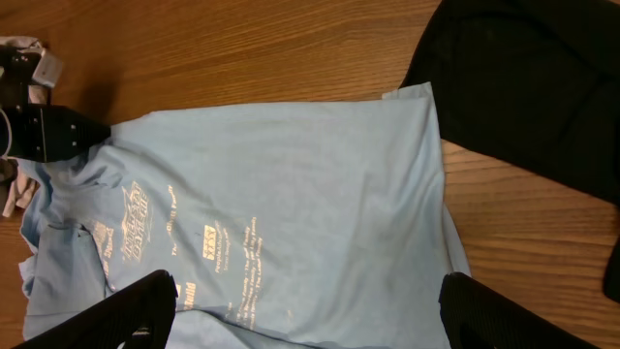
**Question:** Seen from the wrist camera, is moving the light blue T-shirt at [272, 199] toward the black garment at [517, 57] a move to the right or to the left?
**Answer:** right

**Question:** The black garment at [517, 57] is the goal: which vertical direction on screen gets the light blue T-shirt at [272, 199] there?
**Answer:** up

